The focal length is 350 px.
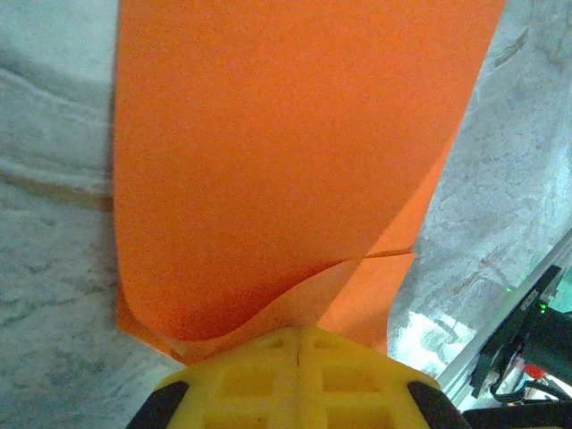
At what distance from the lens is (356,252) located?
0.315ft

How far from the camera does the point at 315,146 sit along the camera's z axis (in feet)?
0.231

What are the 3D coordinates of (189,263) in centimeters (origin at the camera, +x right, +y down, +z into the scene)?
(-1.7, 0.8, 6.1)

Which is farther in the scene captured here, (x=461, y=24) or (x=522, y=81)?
(x=522, y=81)

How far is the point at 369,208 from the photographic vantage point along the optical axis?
9.2 centimetres

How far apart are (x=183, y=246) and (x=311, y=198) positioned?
1.15 inches

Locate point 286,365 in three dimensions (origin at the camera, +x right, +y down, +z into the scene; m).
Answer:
(-0.001, 0.030, 0.070)

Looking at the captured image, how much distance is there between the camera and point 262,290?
7.6cm

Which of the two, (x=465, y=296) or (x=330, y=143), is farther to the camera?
(x=465, y=296)

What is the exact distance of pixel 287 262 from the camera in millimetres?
78

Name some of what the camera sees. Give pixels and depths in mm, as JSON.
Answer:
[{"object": "paper plane", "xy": [286, 152], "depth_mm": 66}]

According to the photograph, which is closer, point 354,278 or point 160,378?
point 160,378

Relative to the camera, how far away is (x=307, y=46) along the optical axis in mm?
60

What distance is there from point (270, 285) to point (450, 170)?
81mm

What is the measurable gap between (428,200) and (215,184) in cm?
8.1

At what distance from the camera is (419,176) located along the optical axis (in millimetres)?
105

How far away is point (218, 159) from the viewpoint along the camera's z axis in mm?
57
